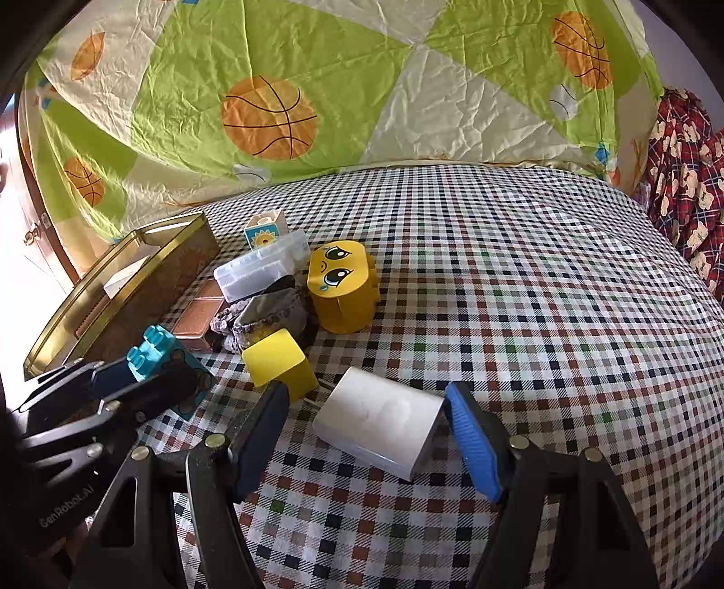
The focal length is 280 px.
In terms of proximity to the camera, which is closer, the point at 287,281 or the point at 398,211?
the point at 287,281

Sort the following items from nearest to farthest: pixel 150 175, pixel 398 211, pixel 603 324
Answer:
1. pixel 603 324
2. pixel 398 211
3. pixel 150 175

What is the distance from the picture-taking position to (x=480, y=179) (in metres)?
0.34

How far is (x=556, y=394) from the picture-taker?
117 millimetres

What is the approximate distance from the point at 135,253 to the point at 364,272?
401mm

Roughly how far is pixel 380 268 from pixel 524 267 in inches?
4.61

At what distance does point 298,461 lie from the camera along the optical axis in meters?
0.12

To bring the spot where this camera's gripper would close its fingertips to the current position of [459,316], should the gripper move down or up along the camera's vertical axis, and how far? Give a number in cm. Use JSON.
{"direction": "up", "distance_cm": 3.3}

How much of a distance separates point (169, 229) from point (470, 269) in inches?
14.50

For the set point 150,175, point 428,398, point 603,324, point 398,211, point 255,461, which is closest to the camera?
point 255,461

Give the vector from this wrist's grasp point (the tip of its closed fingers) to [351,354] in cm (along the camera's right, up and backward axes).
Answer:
(-0.9, 1.2, -3.0)

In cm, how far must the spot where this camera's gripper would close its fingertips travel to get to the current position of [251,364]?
6.0

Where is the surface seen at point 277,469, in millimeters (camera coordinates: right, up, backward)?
(-42, -75, -113)

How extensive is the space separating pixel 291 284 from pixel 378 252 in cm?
10.2

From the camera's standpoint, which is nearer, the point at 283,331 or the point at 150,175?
the point at 283,331

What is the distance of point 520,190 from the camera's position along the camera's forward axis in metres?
0.30

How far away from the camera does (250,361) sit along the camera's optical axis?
134mm

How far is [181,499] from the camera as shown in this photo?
99 mm

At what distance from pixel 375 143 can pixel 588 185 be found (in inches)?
13.55

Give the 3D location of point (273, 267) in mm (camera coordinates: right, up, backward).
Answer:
(-57, 27, -163)

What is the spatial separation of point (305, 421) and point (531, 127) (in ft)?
1.63

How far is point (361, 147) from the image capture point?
1.238 ft

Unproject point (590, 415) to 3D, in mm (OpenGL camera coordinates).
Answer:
(119, -54, -103)

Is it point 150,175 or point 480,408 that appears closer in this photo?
point 480,408

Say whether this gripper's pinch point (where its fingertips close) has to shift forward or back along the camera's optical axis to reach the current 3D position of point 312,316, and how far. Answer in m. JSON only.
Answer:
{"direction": "forward", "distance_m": 0.041}

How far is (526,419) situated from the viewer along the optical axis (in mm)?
113

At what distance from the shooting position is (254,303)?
5.59 inches
